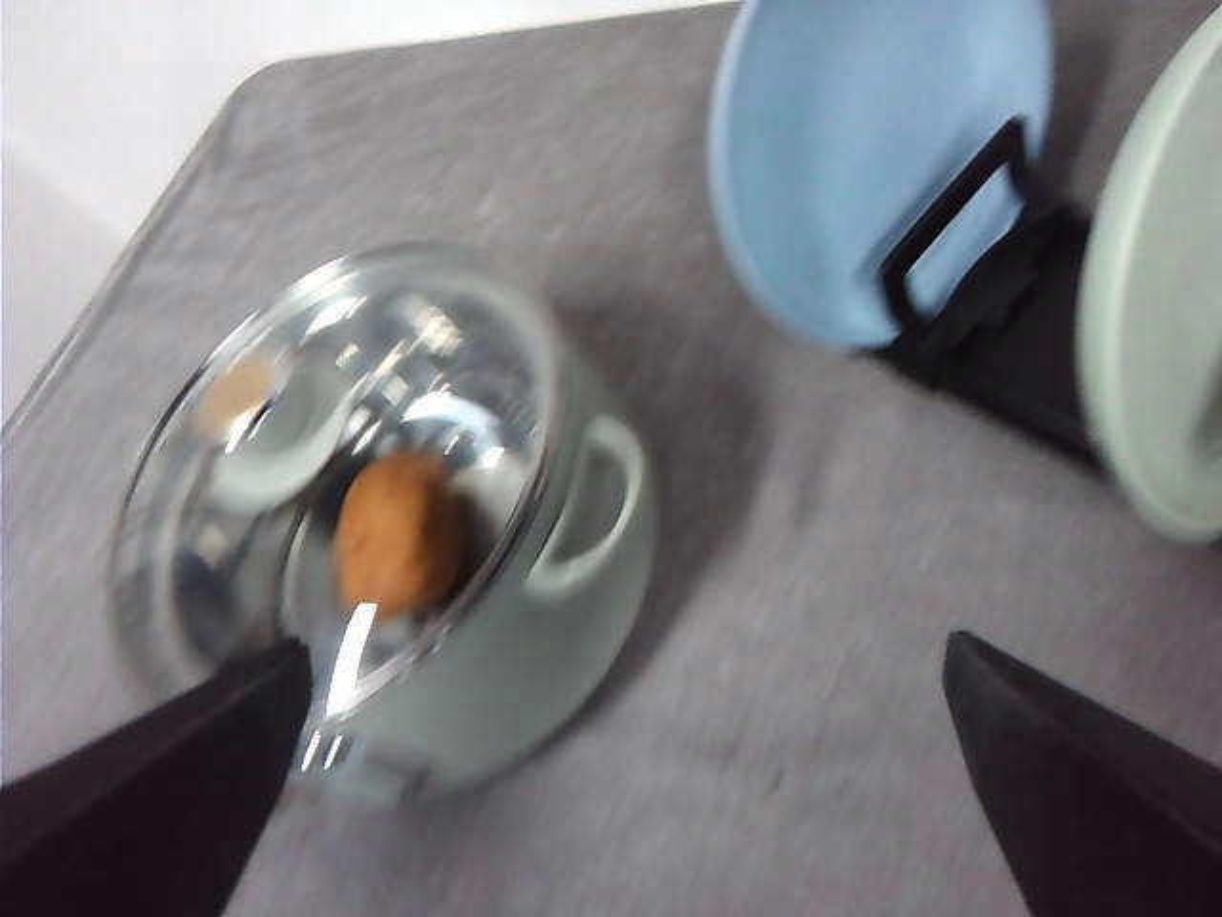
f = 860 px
Operator: Give the depth of the potato at (401, 514) relative to the camera. (Unit: cm)
Robot: 41.5 centimetres
Operator: Find the true width of the potato at (401, 514). (Unit: cm)
Robot: 6.0 centimetres
